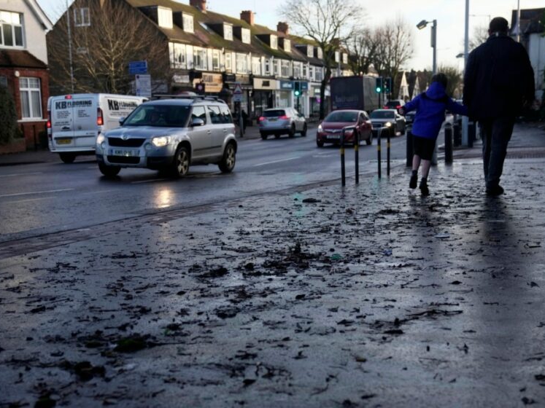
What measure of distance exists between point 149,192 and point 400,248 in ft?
24.2

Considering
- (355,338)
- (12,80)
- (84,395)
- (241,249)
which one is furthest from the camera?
(12,80)

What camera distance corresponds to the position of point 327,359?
3671 mm

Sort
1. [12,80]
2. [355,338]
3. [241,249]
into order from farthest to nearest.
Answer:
[12,80], [241,249], [355,338]

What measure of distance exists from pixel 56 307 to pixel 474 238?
425 cm

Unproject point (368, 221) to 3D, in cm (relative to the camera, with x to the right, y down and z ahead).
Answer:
(119, 21, 855)

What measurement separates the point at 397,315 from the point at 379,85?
163ft

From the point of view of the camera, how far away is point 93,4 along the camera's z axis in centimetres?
4666

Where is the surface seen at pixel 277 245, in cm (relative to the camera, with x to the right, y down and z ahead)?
(5, 43, 707)

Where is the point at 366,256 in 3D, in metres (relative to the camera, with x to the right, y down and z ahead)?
(0.87, 0.49, 6.36)

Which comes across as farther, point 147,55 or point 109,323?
point 147,55

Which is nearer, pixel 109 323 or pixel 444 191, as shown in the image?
pixel 109 323

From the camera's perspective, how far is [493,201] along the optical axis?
9.90m

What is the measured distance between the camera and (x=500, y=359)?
3621 millimetres

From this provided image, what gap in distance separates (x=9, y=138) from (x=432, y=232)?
25.7m

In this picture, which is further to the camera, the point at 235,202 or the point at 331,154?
the point at 331,154

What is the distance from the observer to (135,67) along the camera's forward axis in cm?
3377

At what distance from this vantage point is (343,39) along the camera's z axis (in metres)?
75.1

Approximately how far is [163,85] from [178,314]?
4123cm

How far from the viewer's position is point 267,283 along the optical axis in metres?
5.41

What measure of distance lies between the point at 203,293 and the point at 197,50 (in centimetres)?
5746

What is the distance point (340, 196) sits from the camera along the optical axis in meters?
11.5

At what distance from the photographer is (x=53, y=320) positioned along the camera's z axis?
4.53 meters
